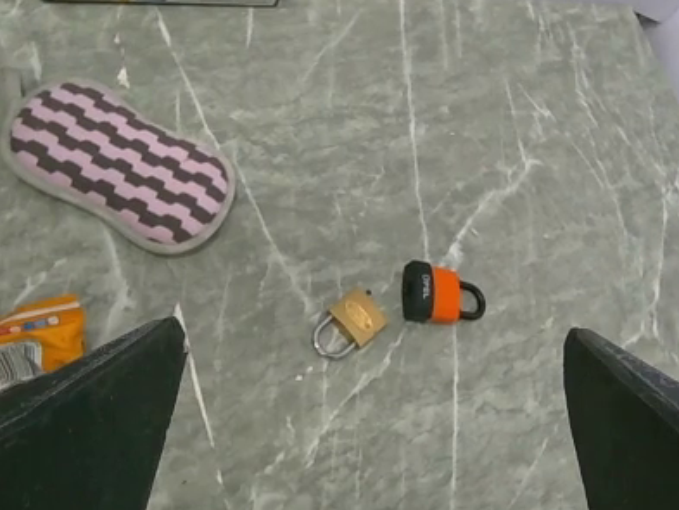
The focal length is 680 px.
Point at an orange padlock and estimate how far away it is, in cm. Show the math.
Pixel: (429, 289)
Edges: (444, 268), (444, 322)
Size in the image = 322 - 268 = 54 px
Physical size ~ 4.2 cm
Depth = focal length * physical size / size in the image = 680 * 4.2 / 54 = 52.9 cm
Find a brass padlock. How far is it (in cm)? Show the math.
Pixel: (356, 315)
Edges: (316, 348), (376, 304)
Size in the image = sqrt((376 - 316)**2 + (348 - 304)**2) = 74 px
Physical size ~ 5.5 cm
Depth = focal length * physical size / size in the image = 680 * 5.5 / 74 = 50.5 cm
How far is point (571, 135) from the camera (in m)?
0.69
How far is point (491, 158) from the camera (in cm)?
63.3
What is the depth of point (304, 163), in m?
0.55
